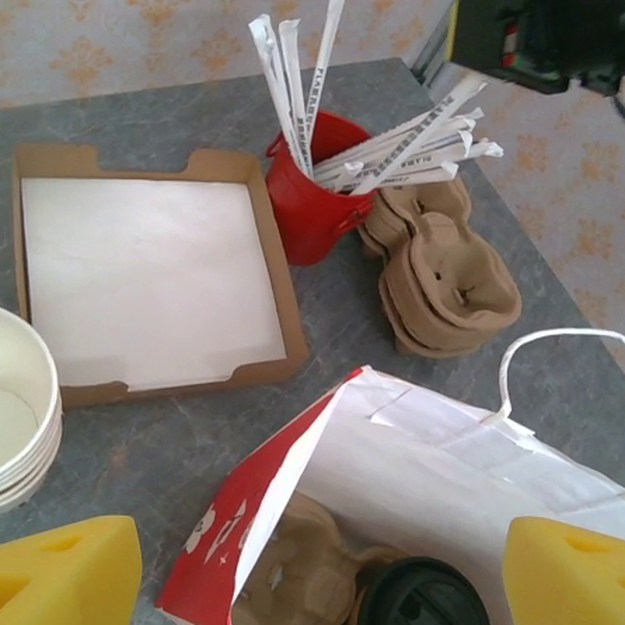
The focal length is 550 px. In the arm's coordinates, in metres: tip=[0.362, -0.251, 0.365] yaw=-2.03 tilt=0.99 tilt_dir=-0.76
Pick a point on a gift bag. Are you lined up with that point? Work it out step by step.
Gift bag: at (461, 470)
Going straight down, the gripper lands at: (124, 600)
Error right in the picture ≈ 0.142 m
Error up in the picture ≈ 0.057 m
Picture right, in the arm's axes = (cos(yaw), sin(yaw)) = (cos(-2.03), sin(-2.03)) = (-0.443, -0.896)
Picture up, in the arm's axes = (-sin(yaw), cos(yaw)) = (0.896, -0.443)
Move = error right × picture right + error up × picture up = 0.142 × (-0.443, -0.896) + 0.057 × (0.896, -0.443) = (-0.012, -0.152) m
Goal = tip + move = (0.362, -0.251) + (-0.012, -0.152) = (0.350, -0.403) m
Length of the move = √((-0.012)² + (-0.152)²) = 0.152 m
Lined up (within 0.02 m)? 0.152 ≥ 0.02, so no
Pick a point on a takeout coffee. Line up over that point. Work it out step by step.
Takeout coffee: at (412, 620)
Going straight down, the gripper lands at: (124, 600)
Error right in the picture ≈ 0.162 m
Error up in the picture ≈ -0.014 m
Picture right, in the arm's axes = (cos(yaw), sin(yaw)) = (cos(-2.03), sin(-2.03)) = (-0.443, -0.896)
Picture up, in the arm's axes = (-sin(yaw), cos(yaw)) = (0.896, -0.443)
Move = error right × picture right + error up × picture up = 0.162 × (-0.443, -0.896) + (-0.014) × (0.896, -0.443) = (-0.084, -0.139) m
Goal = tip + move = (0.362, -0.251) + (-0.084, -0.139) = (0.278, -0.390) m
Length of the move = √((-0.084)² + (-0.139)²) = 0.162 m
Lined up before moving (within 0.02 m)? 0.162 ≥ 0.02, so no
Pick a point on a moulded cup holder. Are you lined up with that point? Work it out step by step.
Moulded cup holder: at (294, 568)
Going straight down, the gripper lands at: (124, 600)
Error right in the picture ≈ 0.118 m
Error up in the picture ≈ 0.021 m
Picture right, in the arm's axes = (cos(yaw), sin(yaw)) = (cos(-2.03), sin(-2.03)) = (-0.443, -0.896)
Picture up, in the arm's axes = (-sin(yaw), cos(yaw)) = (0.896, -0.443)
Move = error right × picture right + error up × picture up = 0.118 × (-0.443, -0.896) + 0.021 × (0.896, -0.443) = (-0.033, -0.115) m
Goal = tip + move = (0.362, -0.251) + (-0.033, -0.115) = (0.329, -0.366) m
Length of the move = √((-0.033)² + (-0.115)²) = 0.120 m
Lined up (within 0.02 m)? 0.120 ≥ 0.02, so no
